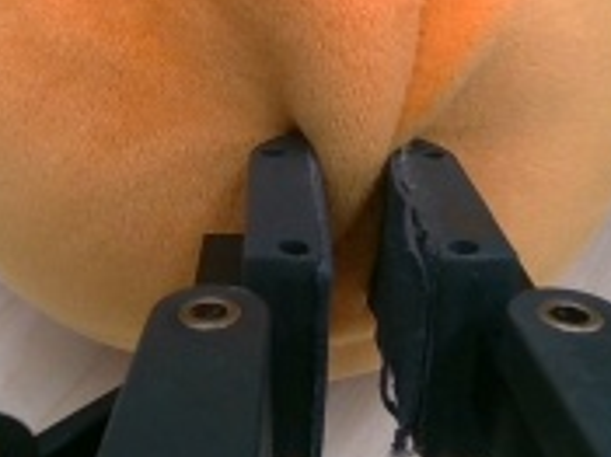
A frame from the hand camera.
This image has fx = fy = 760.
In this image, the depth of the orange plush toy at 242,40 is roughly 9.4 cm.
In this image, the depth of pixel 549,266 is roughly 14.1 cm.
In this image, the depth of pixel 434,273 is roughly 8.0 cm.
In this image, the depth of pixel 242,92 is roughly 9.7 cm.
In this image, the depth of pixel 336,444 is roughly 16.9 cm.
